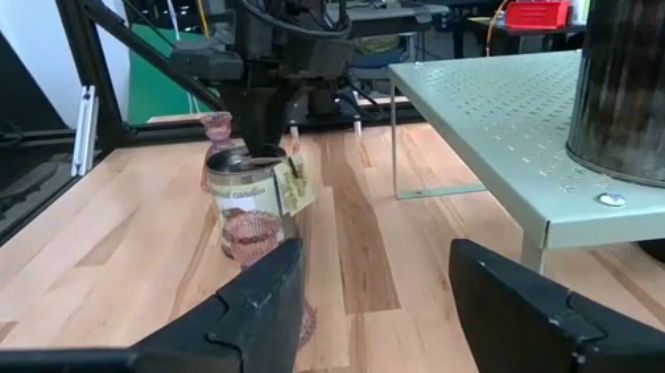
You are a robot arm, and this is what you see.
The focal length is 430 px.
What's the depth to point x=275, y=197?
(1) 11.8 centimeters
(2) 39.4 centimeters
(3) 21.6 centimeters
2
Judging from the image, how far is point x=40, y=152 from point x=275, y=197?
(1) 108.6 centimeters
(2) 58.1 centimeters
2
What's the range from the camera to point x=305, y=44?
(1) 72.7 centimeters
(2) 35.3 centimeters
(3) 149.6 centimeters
2
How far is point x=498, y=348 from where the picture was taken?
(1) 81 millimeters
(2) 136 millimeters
1
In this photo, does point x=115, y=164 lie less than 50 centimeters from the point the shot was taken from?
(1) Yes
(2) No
2
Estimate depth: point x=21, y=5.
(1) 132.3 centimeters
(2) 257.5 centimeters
2
